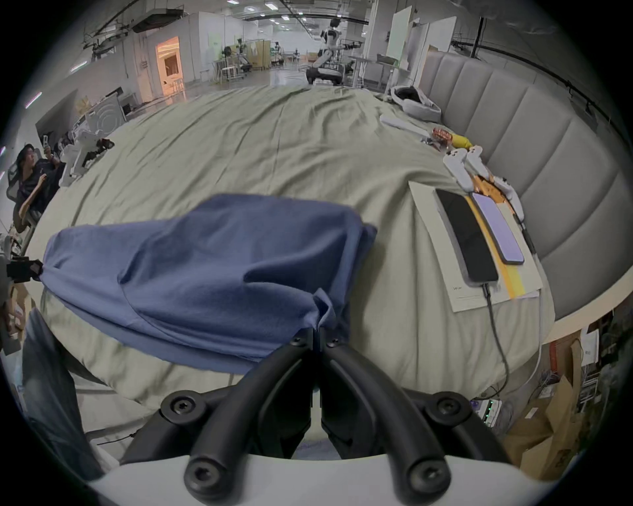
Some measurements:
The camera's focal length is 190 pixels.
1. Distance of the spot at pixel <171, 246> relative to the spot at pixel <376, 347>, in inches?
I'd say 9.0 inches.
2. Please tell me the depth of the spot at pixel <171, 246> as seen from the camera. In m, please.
Around 0.166 metres.
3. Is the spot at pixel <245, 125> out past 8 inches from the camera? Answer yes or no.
yes
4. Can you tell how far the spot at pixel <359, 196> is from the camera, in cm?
It's roughly 23.5 centimetres from the lens.
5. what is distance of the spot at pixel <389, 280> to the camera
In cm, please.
Depth: 17.8 centimetres.
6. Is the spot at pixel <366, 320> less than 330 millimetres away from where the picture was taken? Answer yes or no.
yes
